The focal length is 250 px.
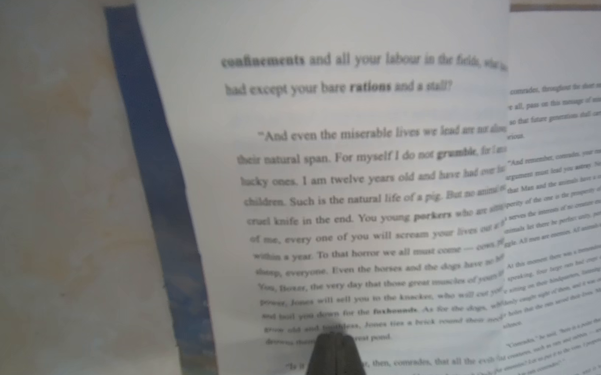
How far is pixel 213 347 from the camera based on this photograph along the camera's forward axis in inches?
4.40

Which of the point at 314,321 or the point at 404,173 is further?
the point at 314,321

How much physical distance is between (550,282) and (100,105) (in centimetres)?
20.9

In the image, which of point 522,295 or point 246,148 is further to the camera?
point 522,295

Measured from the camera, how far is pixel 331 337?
8.2 centimetres

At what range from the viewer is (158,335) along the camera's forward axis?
105 millimetres

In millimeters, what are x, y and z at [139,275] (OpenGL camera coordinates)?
(-62, -32, -102)

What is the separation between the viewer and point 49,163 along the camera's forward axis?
0.309 feet

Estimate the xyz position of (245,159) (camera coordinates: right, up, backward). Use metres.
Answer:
(-0.018, 0.008, -0.085)

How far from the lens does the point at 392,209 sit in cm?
8.4

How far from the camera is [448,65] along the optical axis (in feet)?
0.266

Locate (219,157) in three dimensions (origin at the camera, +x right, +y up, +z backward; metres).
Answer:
(-0.028, 0.009, -0.089)

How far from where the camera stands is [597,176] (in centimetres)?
10.7

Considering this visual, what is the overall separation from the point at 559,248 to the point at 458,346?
71mm

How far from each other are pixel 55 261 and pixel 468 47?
0.165 meters

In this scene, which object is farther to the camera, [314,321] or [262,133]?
[314,321]

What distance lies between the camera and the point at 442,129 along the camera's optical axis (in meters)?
0.082

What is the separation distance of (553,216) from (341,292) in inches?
4.32

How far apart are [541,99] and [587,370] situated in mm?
142

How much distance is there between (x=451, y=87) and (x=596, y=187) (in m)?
0.101

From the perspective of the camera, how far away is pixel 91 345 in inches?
4.06
